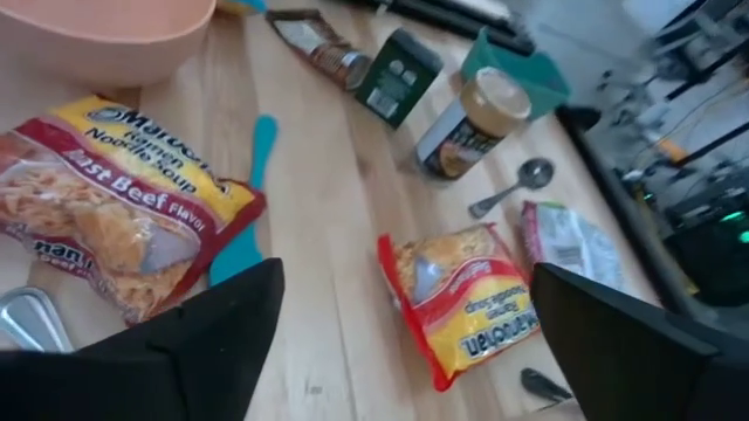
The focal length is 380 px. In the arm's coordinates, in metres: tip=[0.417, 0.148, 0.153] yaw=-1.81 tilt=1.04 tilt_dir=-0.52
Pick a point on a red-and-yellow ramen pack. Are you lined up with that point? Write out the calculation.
Red-and-yellow ramen pack: at (117, 211)
Going straight down, the gripper lands at: (276, 384)
Gap right in the picture: about -0.104 m
Gap up in the picture: about 0.062 m
Picture right, in the arm's axes = (cos(yaw), sin(yaw)) = (cos(-1.81), sin(-1.81)) = (-0.237, -0.972)
Picture up, in the arm's axes = (-sin(yaw), cos(yaw)) = (0.972, -0.237)
Move = gap right * picture right + gap up * picture up = -0.104 * (-0.237, -0.972) + 0.062 * (0.972, -0.237) = (0.085, 0.086) m
Goal = tip + move = (0.417, 0.148) + (0.085, 0.086) = (0.502, 0.234) m
Length of the move = sqrt(0.085^2 + 0.086^2) = 0.121 m
Lined up (within 0.02 m)? 0.121 >= 0.02, so no
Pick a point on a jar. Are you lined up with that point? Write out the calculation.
Jar: at (475, 123)
Going straight down, the gripper lands at: (276, 384)
Gap right in the picture: about 0.120 m
Gap up in the picture: about 0.202 m
Picture right, in the arm's axes = (cos(yaw), sin(yaw)) = (cos(-1.81), sin(-1.81)) = (-0.237, -0.972)
Picture up, in the arm's axes = (-sin(yaw), cos(yaw)) = (0.972, -0.237)
Move = gap right * picture right + gap up * picture up = 0.120 * (-0.237, -0.972) + 0.202 * (0.972, -0.237) = (0.168, -0.165) m
Goal = tip + move = (0.417, 0.148) + (0.168, -0.165) = (0.585, -0.017) m
Length of the move = sqrt(0.168^2 + (-0.165)^2) = 0.235 m
Lined up (within 0.02 m)? 0.235 >= 0.02, so no
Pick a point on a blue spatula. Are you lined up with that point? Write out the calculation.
Blue spatula: at (239, 255)
Going straight down, the gripper lands at: (276, 384)
Gap right in the picture: about -0.038 m
Gap up in the picture: about 0.076 m
Picture right, in the arm's axes = (cos(yaw), sin(yaw)) = (cos(-1.81), sin(-1.81)) = (-0.237, -0.972)
Picture up, in the arm's axes = (-sin(yaw), cos(yaw)) = (0.972, -0.237)
Move = gap right * picture right + gap up * picture up = -0.038 * (-0.237, -0.972) + 0.076 * (0.972, -0.237) = (0.083, 0.019) m
Goal = tip + move = (0.417, 0.148) + (0.083, 0.019) = (0.500, 0.167) m
Length of the move = sqrt(0.083^2 + 0.019^2) = 0.085 m
Lined up (within 0.02 m)? 0.085 >= 0.02, so no
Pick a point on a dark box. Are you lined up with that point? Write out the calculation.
Dark box: at (398, 76)
Going straight down, the gripper lands at: (276, 384)
Gap right in the picture: about 0.064 m
Gap up in the picture: about 0.272 m
Picture right, in the arm's axes = (cos(yaw), sin(yaw)) = (cos(-1.81), sin(-1.81)) = (-0.237, -0.972)
Picture up, in the arm's axes = (-sin(yaw), cos(yaw)) = (0.972, -0.237)
Move = gap right * picture right + gap up * picture up = 0.064 * (-0.237, -0.972) + 0.272 * (0.972, -0.237) = (0.249, -0.127) m
Goal = tip + move = (0.417, 0.148) + (0.249, -0.127) = (0.666, 0.021) m
Length of the move = sqrt(0.249^2 + (-0.127)^2) = 0.280 m
Lined up (within 0.02 m)? 0.280 >= 0.02, so no
